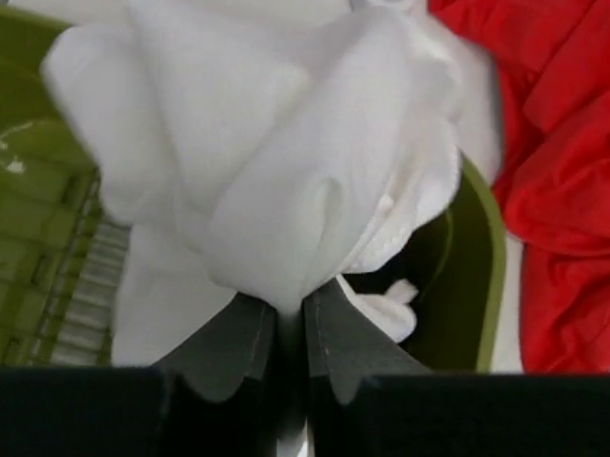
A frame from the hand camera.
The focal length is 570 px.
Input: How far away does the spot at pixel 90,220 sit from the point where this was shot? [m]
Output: 0.443
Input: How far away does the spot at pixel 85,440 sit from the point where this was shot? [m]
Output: 0.032
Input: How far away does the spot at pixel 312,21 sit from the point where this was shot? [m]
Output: 0.515
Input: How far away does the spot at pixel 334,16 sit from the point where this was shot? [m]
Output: 0.518
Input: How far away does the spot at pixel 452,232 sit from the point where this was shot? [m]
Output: 0.365
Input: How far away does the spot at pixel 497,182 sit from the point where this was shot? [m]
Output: 0.504
